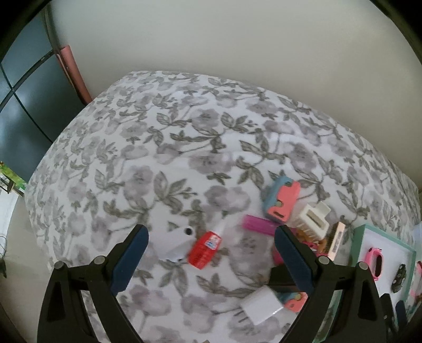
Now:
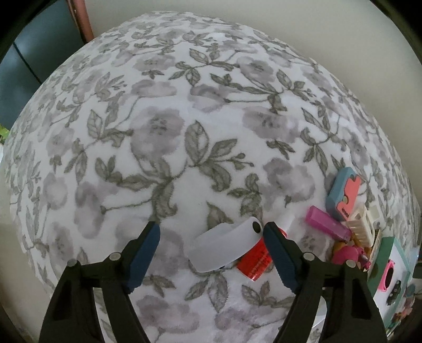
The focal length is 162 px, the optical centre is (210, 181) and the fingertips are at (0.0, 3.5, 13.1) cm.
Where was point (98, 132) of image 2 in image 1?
[103, 185]
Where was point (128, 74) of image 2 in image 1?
[117, 141]
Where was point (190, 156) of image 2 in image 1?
[157, 194]
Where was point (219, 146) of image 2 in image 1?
[174, 185]
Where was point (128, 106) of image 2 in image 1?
[119, 166]
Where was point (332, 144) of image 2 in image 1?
[269, 161]
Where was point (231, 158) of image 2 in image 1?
[182, 192]
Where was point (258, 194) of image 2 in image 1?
[200, 212]
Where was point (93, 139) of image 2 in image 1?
[100, 189]
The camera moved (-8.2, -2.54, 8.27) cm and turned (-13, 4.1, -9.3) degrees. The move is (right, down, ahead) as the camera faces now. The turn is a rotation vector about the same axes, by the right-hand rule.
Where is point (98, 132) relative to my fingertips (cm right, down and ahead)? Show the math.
Same point in image 1: (103, 185)
Lens distortion: too large to triangulate
Depth by eye: about 16.5 cm
Right of the camera: about -14.4 cm
Down from the camera: about -6.3 cm
From the fingertips = (right, down, depth) - fingertips = (-14.4, -6.3, 16.5) - (0.0, 3.5, 13.1) = (-14.4, -9.8, 3.4) cm
Between the fingers? no
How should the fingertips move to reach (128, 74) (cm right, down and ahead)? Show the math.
Same point in image 1: (117, 141)
Lens distortion: too large to triangulate
Depth by eye: about 19.4 cm
Right of the camera: about -13.1 cm
Down from the camera: about -17.2 cm
From the fingertips = (right, down, depth) - fingertips = (-13.1, -17.2, 19.4) - (0.0, 3.5, 13.1) = (-13.1, -20.7, 6.3) cm
Between the fingers? no
